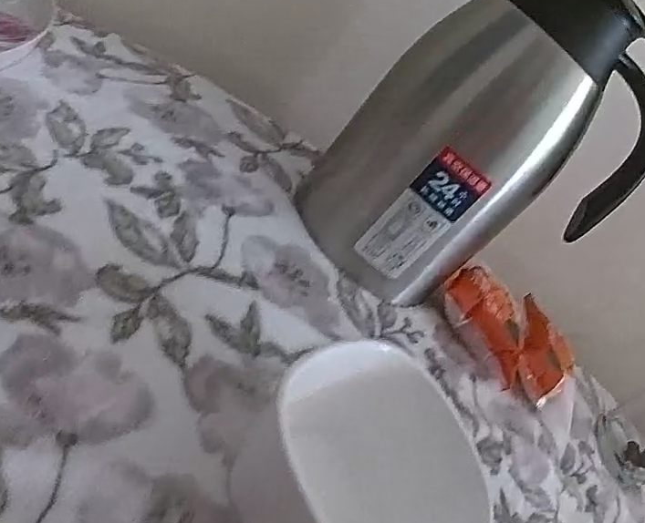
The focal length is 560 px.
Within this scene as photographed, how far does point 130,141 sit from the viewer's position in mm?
344

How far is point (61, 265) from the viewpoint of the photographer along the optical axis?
0.247m

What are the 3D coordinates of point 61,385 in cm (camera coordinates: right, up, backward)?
(-10.5, -4.9, -20.5)

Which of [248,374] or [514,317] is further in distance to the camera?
[514,317]

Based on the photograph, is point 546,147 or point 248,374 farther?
point 546,147

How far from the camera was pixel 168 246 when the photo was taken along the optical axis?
0.299m

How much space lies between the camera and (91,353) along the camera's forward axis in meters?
0.224

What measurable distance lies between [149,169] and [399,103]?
0.160 metres

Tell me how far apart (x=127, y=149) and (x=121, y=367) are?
16.4cm

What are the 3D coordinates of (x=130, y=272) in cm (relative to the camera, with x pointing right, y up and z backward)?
(-9.5, -0.4, -27.0)

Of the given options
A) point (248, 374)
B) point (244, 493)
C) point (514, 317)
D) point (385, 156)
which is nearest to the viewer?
point (244, 493)

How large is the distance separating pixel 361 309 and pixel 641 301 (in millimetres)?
395

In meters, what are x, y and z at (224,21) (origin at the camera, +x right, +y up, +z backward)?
(-0.071, 0.212, -0.455)

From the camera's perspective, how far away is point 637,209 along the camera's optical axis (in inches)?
20.16

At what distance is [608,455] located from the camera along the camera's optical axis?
19.26 inches

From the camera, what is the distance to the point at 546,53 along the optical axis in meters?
0.299

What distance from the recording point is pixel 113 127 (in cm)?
34.6

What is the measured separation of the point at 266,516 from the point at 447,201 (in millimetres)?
221

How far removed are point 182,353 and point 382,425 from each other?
0.102m

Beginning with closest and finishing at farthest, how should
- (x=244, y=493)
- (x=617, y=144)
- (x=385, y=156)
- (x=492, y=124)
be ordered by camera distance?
(x=244, y=493) → (x=492, y=124) → (x=385, y=156) → (x=617, y=144)

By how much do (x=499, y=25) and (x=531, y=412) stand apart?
0.291m

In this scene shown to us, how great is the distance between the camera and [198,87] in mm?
452

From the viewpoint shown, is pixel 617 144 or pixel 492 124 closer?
pixel 492 124
